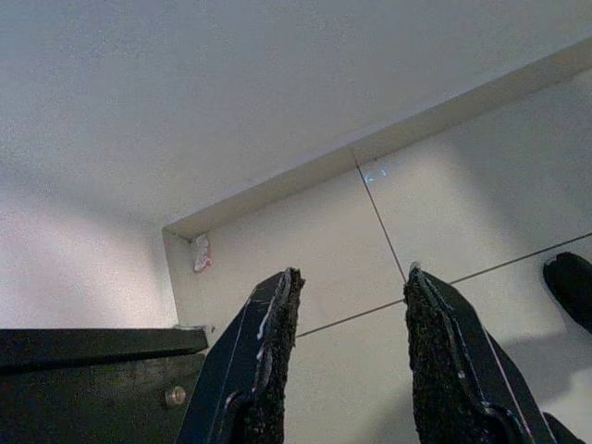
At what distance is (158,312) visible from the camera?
0.70 meters

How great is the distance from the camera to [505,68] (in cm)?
63.2

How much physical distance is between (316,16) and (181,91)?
0.592 ft

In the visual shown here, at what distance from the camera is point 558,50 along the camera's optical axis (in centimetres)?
62.4

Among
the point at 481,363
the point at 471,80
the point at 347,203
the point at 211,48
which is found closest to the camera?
the point at 481,363

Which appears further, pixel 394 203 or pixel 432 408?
pixel 394 203

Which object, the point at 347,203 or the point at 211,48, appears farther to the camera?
the point at 347,203

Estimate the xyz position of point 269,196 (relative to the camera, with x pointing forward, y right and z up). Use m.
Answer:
(0.802, -0.063, 0.052)

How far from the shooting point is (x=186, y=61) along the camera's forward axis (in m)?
0.42

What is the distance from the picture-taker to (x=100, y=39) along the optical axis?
1.194 ft

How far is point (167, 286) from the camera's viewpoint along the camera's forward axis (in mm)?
755

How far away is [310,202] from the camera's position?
807mm

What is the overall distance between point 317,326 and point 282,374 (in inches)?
25.40

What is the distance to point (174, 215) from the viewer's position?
2.533 ft

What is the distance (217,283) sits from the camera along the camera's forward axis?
823 mm

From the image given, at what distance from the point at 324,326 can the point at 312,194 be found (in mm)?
275

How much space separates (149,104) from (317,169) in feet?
1.23

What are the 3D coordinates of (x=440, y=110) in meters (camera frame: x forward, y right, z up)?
(0.689, 0.259, 0.203)

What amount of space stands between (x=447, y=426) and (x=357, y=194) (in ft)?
2.34

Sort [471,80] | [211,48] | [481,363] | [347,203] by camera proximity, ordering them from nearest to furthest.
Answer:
[481,363] < [211,48] < [471,80] < [347,203]

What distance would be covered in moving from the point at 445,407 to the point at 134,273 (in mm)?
694

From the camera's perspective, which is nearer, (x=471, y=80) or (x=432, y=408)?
(x=432, y=408)

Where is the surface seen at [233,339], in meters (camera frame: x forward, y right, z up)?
(0.079, -0.014, -0.025)
